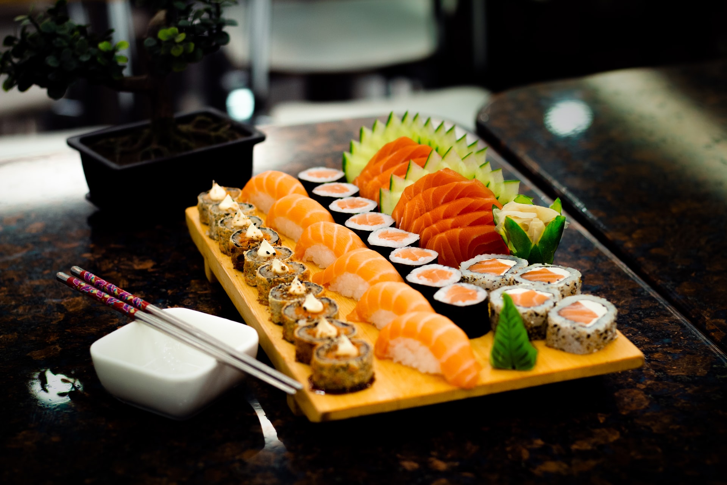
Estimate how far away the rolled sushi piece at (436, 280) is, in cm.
105.9
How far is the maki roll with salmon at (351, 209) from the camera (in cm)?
117.9
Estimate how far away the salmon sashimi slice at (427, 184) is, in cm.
114.4
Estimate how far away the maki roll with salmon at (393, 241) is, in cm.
111.8
